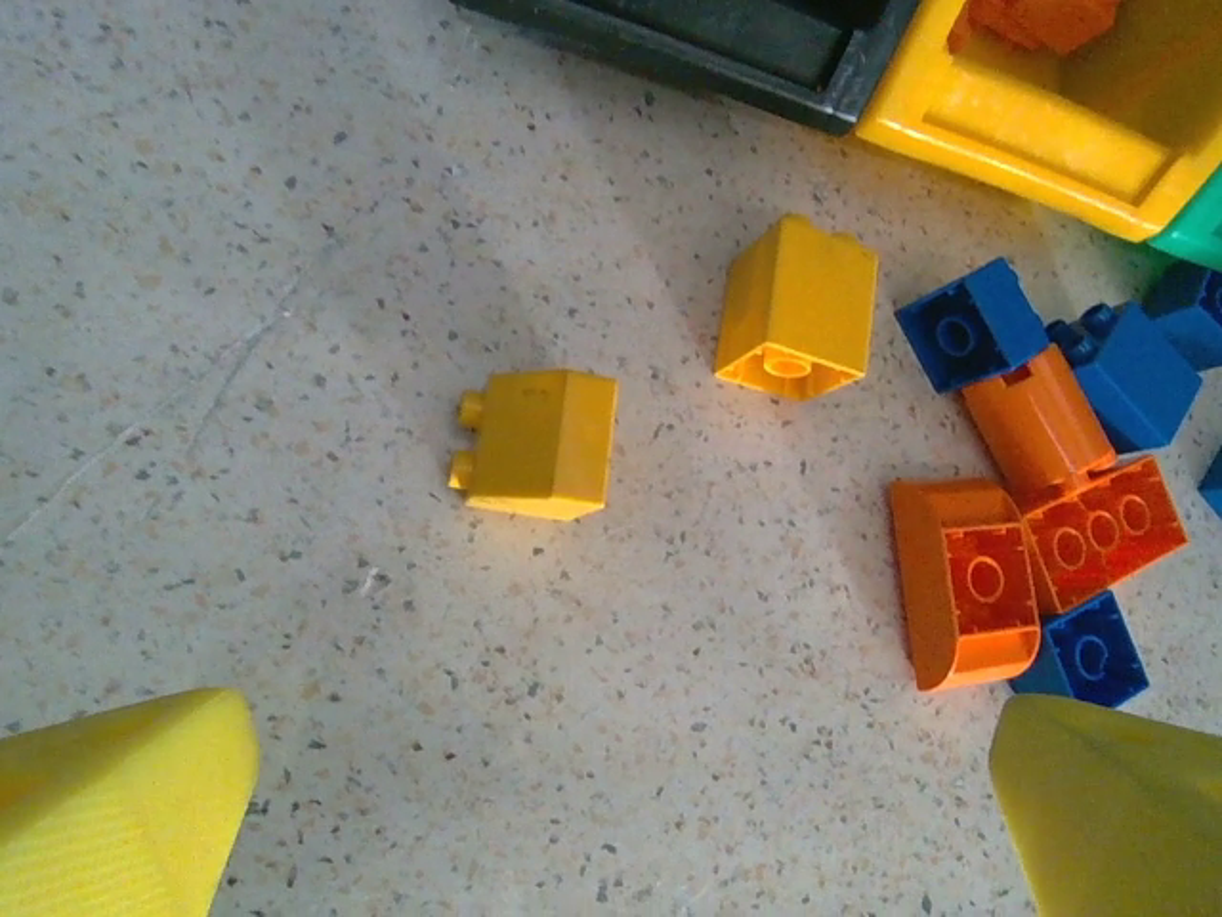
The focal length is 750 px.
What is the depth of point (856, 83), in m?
0.208
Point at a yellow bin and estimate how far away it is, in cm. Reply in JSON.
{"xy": [1104, 132], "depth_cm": 22.9}
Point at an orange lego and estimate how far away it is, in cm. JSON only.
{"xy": [965, 568], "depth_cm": 21.4}
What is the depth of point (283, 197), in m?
0.192
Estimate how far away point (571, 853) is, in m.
0.186
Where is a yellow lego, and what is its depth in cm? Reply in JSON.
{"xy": [799, 287], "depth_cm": 19.9}
